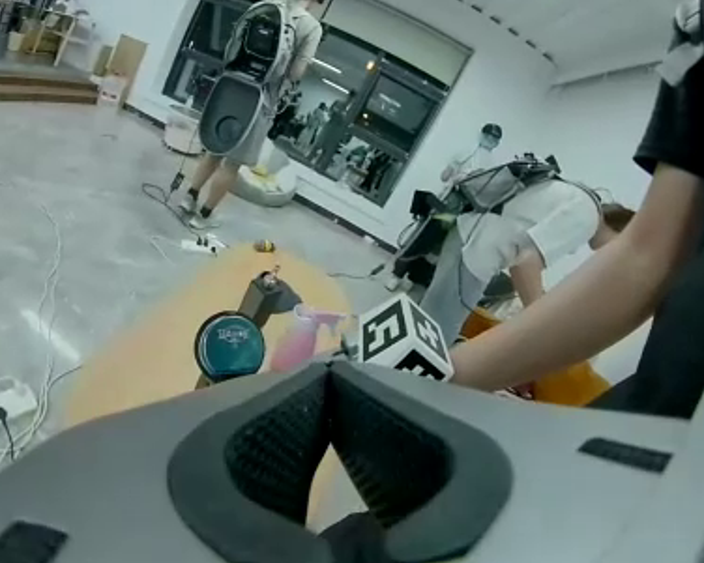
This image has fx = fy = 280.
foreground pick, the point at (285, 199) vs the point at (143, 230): The point at (143, 230)
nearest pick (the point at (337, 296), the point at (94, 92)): The point at (337, 296)
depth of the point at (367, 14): 7.7 ft
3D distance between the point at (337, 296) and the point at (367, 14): 10.9 ft
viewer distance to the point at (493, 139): 8.9 ft
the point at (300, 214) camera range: 9.6 ft
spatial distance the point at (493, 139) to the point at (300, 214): 7.6 ft
